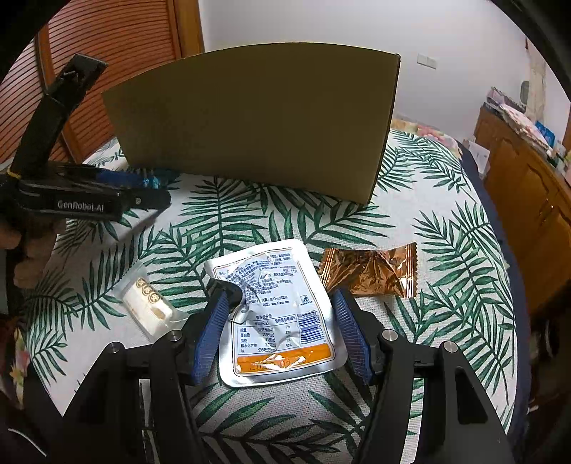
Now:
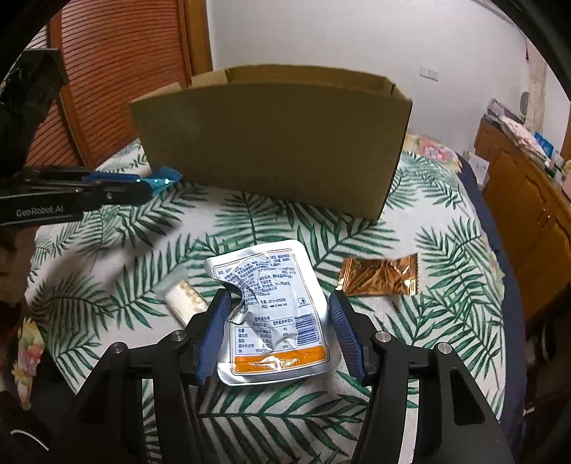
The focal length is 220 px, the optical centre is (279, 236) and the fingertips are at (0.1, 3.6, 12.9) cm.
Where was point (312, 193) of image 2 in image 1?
[292, 175]
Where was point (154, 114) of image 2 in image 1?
[130, 101]
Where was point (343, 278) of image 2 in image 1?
[323, 273]
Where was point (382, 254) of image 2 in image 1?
[372, 243]
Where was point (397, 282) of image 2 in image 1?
[390, 280]
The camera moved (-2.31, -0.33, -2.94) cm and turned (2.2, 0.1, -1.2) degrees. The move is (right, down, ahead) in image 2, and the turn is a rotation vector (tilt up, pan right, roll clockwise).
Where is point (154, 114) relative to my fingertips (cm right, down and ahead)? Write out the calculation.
Same point in image 1: (130, 101)
Lens distortion: too large to triangulate
Depth by eye ≈ 18.9 cm
Right of the camera ≈ -14.1 cm
Down from the camera ≈ -13.8 cm
Offset = (right, down, depth) − fingertips = (-14.1, -13.8, 18.9) − (0.1, 3.6, 12.9) = (-14.2, -17.4, 6.0) cm
Is that point where the fingertips would close? no
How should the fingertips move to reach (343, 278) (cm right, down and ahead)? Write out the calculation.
Same point in image 1: (323, 273)
Lens distortion: too large to triangulate
Depth by eye ≈ 16.3 cm
Right of the camera ≈ 5.0 cm
Down from the camera ≈ 3.2 cm
Offset = (right, down, depth) − fingertips = (5.0, 3.2, 16.3) − (0.1, 3.6, 12.9) = (4.9, -0.4, 3.4) cm
Is that point where the fingertips would close? no
